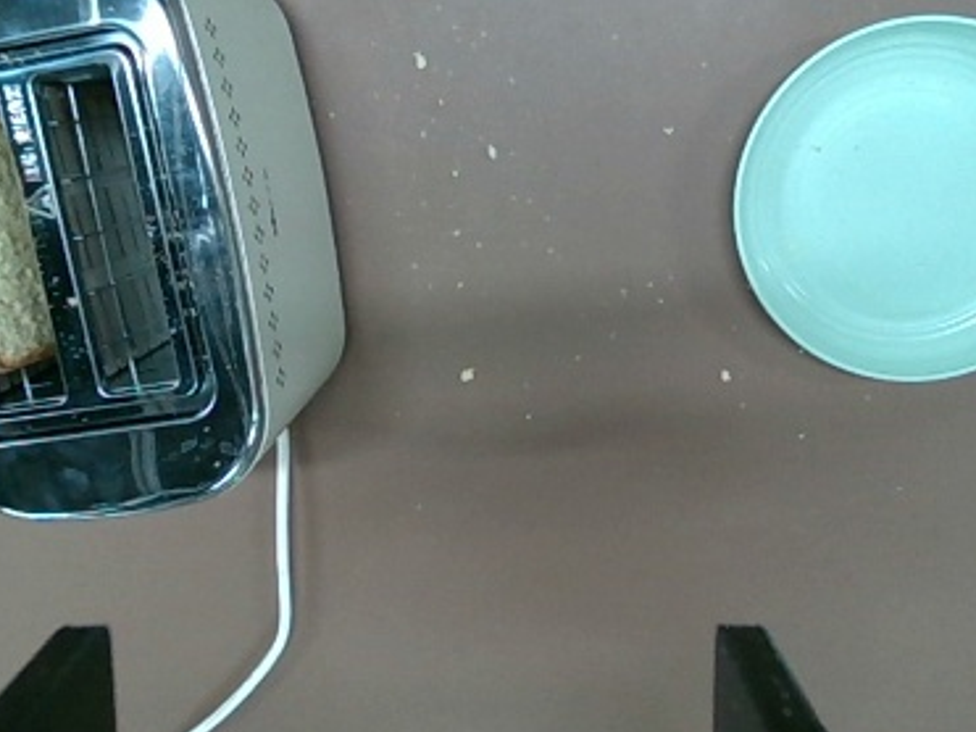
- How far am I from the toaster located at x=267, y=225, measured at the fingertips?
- That's about 0.322 m.
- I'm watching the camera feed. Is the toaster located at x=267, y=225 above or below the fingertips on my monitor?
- The toaster located at x=267, y=225 appears above the fingertips in the photo.
